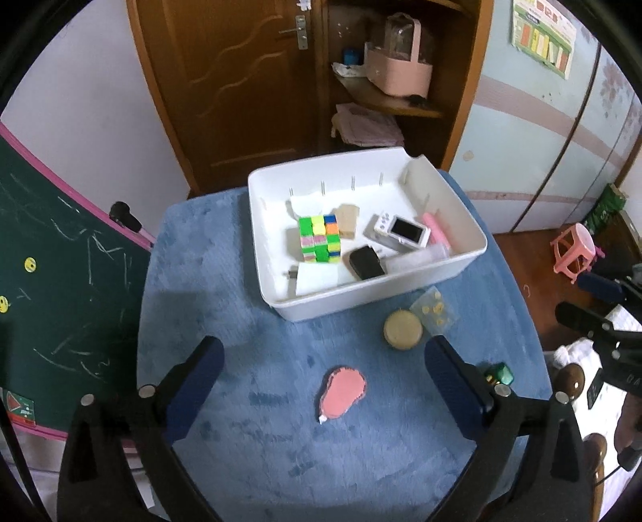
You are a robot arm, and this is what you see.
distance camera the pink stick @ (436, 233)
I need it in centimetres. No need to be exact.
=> Looks like 37 centimetres.
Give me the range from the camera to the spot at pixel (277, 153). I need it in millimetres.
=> Its depth is about 1314 millimetres.
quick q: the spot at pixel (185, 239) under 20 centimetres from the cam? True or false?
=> False.
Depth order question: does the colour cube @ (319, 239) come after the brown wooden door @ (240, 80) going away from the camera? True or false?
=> False.
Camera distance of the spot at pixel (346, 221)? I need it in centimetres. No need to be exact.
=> It's 39 centimetres away.
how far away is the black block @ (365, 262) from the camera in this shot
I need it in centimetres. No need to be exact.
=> The black block @ (365, 262) sits about 35 centimetres away.
